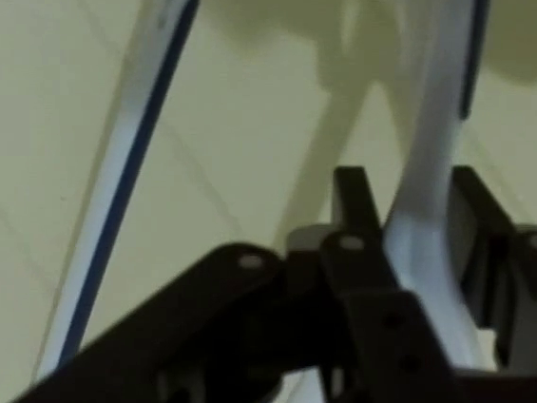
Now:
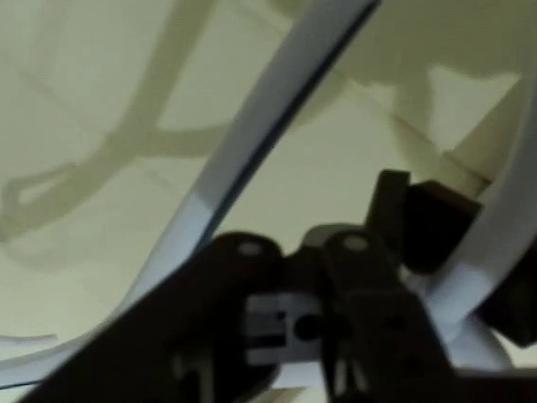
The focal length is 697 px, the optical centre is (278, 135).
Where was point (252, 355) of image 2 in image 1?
on the gripper
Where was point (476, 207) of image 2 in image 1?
on the gripper
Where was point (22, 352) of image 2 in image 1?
out of view
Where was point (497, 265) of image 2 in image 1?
on the gripper
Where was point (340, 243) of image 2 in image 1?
on the gripper
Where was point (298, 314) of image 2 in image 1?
on the gripper
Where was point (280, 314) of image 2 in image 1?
on the gripper
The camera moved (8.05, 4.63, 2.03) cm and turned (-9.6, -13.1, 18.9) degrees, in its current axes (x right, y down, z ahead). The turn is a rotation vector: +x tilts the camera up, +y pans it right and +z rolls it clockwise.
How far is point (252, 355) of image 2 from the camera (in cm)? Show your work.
Match in image 1: it moves with the camera, so can't triangulate
Estimated depth ≈ 12.3 cm
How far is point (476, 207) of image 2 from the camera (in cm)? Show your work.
Match in image 1: it moves with the camera, so can't triangulate
Estimated depth ≈ 14.2 cm
